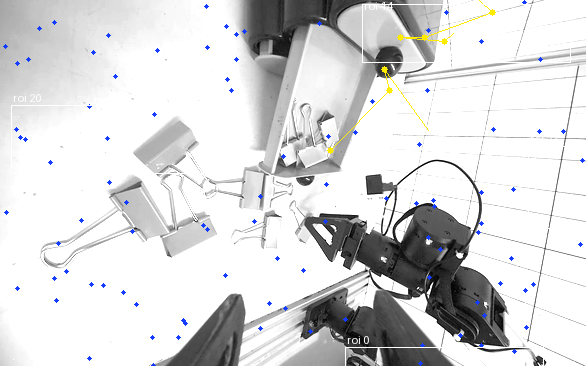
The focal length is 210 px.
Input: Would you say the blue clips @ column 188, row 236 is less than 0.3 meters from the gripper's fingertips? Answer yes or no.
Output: yes
